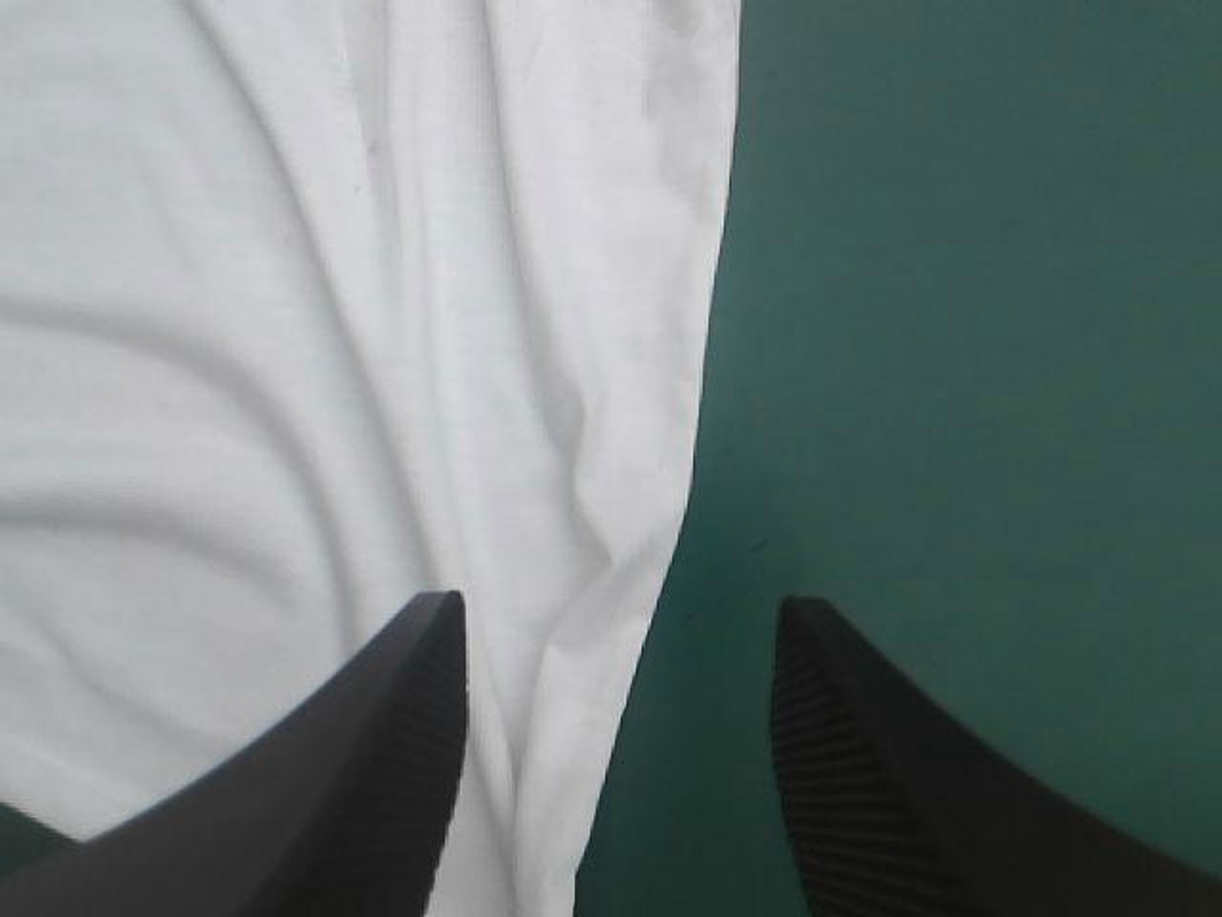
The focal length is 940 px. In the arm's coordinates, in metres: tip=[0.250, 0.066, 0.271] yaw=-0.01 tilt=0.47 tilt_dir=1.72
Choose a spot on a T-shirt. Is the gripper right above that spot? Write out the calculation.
T-shirt: at (287, 325)
Going straight down, the gripper lands at: (655, 571)
Error right in the picture: about -0.124 m
Error up in the picture: about 0.079 m
Picture right, in the arm's axes = (cos(yaw), sin(yaw)) = (cos(-0.01), sin(-0.01)) = (1.000, -0.010)
Picture up, in the arm's axes = (-sin(yaw), cos(yaw)) = (0.010, 1.000)
Move = error right * picture right + error up * picture up = -0.124 * (1.000, -0.010) + 0.079 * (0.010, 1.000) = (-0.123, 0.080) m
Goal = tip + move = (0.250, 0.066) + (-0.123, 0.080) = (0.127, 0.146) m
Length of the move = sqrt((-0.123)^2 + 0.080^2) = 0.147 m
Lined up (within 0.02 m)? 0.147 >= 0.02, so no
